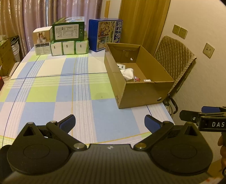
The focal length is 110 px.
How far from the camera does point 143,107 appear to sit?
1.348 feet

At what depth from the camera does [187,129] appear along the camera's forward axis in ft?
0.230

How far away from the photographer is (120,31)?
29.94 inches

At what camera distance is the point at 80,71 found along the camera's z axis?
53.5 cm

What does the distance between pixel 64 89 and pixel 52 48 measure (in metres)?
0.346

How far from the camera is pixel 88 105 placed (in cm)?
38.7

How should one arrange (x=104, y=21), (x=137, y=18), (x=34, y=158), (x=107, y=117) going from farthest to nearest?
(x=137, y=18), (x=104, y=21), (x=107, y=117), (x=34, y=158)

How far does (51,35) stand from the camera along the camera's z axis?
555 millimetres

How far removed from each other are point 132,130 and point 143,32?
2.986 ft

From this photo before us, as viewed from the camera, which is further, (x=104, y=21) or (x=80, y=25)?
(x=104, y=21)

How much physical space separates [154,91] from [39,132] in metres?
0.367

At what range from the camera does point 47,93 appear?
397 millimetres

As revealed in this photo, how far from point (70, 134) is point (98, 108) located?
0.143 metres

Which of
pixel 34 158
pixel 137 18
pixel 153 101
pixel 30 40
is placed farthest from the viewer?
pixel 30 40

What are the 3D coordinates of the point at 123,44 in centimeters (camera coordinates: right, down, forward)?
(7.6, -25.2, 54.8)

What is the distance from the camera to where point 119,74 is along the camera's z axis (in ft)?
1.166

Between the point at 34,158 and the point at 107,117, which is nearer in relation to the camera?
the point at 34,158

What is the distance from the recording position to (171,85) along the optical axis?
36.5cm

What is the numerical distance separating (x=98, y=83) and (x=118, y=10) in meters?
0.684

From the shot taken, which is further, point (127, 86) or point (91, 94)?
point (91, 94)

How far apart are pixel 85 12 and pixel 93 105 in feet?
4.996

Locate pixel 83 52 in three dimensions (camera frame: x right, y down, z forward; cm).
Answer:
(-17.4, -24.4, 65.7)

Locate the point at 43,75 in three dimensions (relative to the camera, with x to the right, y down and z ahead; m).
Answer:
(-0.349, -0.072, 0.470)
